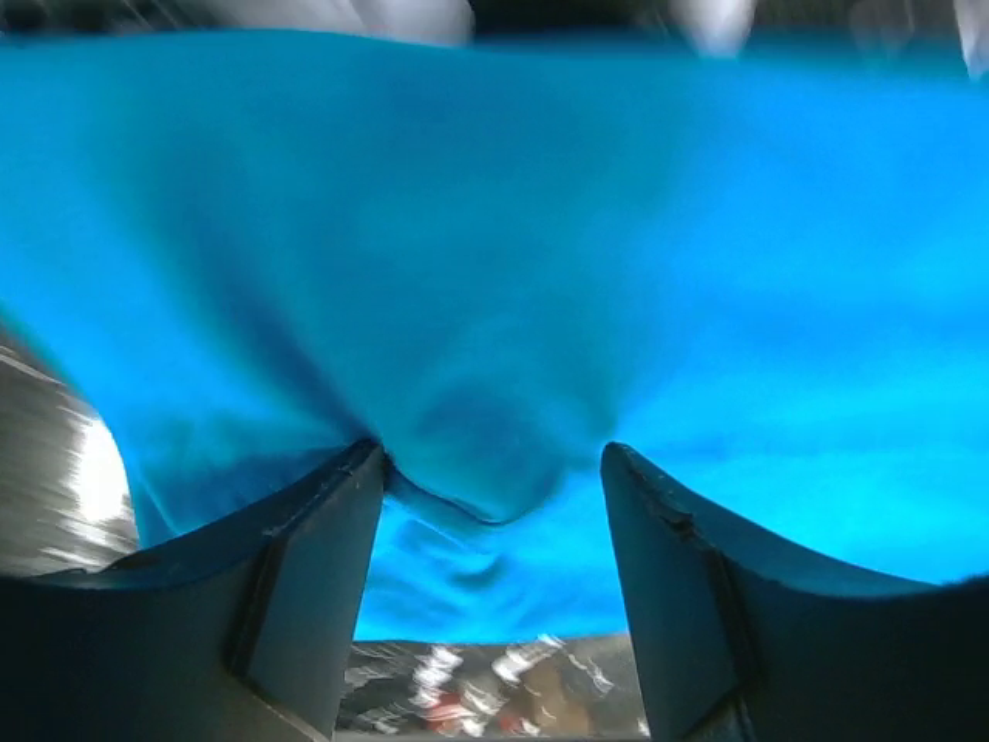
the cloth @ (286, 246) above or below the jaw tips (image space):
above
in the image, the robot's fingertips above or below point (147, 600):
above
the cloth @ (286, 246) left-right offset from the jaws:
3.6 cm left
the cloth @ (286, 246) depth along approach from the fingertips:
0.7 cm
